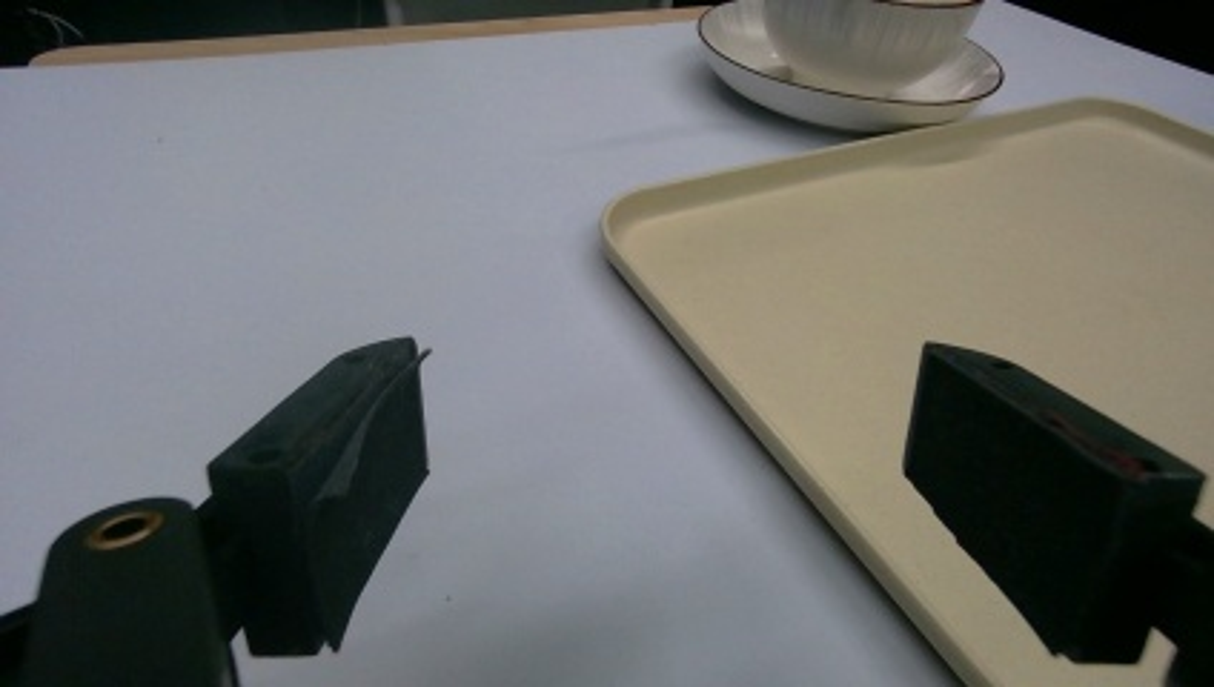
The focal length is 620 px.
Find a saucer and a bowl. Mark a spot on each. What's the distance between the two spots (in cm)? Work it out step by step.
Saucer: pixel (840, 110), depth: about 32.3 cm
Bowl: pixel (863, 47), depth: about 31.6 cm
Difference across the image: about 3.1 cm
Depth difference = 32.3 - 31.6 = 0.7 cm
Total distance = sqrt(difference across the image^2 + depth difference^2) = sqrt(3.1^2 + 0.7^2) = 3.2 cm
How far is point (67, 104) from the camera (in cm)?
30.9
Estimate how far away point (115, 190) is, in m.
0.260
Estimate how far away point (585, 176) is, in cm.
30.0
